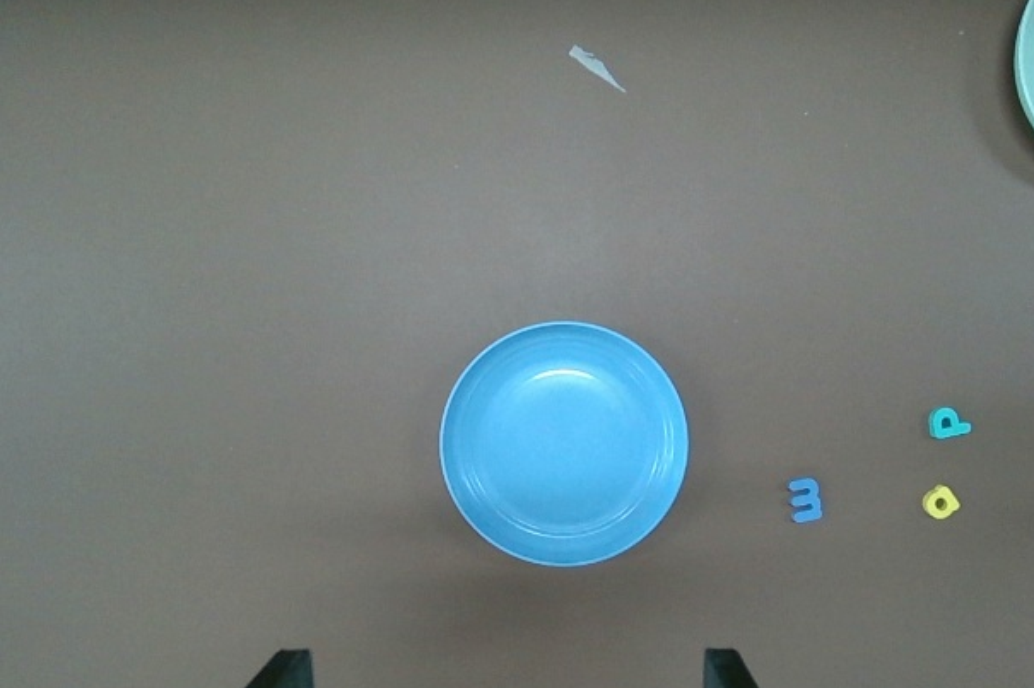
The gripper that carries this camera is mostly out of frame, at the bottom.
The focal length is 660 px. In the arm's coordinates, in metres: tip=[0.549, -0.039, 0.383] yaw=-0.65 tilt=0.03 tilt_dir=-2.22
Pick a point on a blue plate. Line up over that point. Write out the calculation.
Blue plate: at (564, 427)
Spot straight below the gripper: (540, 433)
Gap right in the picture ≈ 0.020 m
Gap up in the picture ≈ 0.005 m
Picture right, in the arm's axes = (cos(yaw), sin(yaw)) = (cos(-0.65), sin(-0.65)) = (0.796, -0.605)
Picture up, in the arm's axes = (-sin(yaw), cos(yaw)) = (0.605, 0.796)
Move = gap right * picture right + gap up * picture up = 0.020 * (0.796, -0.605) + 0.005 * (0.605, 0.796) = (0.019, -0.008) m
New position = tip + move = (0.549, -0.039) + (0.019, -0.008) = (0.568, -0.047) m
Length of the move = sqrt(0.019^2 + (-0.008)^2) = 0.021 m
Already lined up (within 0.02 m)? 0.021 >= 0.02, so no
